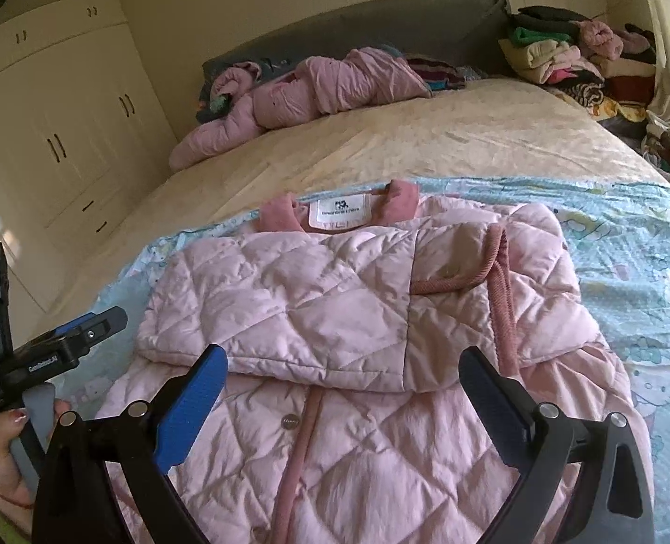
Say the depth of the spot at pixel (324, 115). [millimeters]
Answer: 1162 mm
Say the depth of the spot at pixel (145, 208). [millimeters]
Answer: 1052 mm
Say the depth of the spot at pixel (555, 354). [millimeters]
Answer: 163 mm
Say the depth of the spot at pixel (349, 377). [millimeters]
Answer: 196 mm
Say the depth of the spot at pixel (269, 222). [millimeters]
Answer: 405 mm
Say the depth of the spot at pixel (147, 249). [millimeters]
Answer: 619 mm
